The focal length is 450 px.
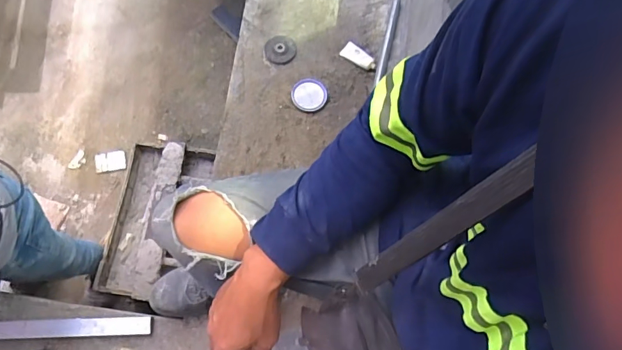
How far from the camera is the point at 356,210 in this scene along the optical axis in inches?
19.61

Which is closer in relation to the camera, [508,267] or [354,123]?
[508,267]

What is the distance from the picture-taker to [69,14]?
2.10 metres

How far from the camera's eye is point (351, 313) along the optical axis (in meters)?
0.49

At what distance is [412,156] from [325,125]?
726 mm

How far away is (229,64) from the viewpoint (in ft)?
6.79

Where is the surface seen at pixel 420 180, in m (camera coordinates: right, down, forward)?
(0.123, 0.007, 0.515)

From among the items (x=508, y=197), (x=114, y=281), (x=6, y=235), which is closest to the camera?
(x=508, y=197)

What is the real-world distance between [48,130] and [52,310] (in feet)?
4.02

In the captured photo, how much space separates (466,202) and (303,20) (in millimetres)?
1069

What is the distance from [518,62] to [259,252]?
1.058 feet

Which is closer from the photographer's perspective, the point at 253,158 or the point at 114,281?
the point at 253,158

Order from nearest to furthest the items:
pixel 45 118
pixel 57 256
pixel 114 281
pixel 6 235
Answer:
1. pixel 6 235
2. pixel 57 256
3. pixel 114 281
4. pixel 45 118

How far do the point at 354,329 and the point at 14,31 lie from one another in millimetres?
2215

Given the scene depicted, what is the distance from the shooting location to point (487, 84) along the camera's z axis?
0.31m

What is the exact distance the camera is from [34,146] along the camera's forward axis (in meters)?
1.90

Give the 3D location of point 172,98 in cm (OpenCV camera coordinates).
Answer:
(-60.3, -32.9, 194.4)

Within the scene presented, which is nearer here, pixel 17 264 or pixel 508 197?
pixel 508 197

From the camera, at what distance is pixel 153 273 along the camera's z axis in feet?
4.42

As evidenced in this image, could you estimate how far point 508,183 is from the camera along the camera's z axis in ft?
0.96

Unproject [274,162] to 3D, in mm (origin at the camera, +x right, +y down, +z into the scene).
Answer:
(-95, -30, 1156)

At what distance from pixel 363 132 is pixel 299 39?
2.750 feet

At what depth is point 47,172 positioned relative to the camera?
6.094 ft
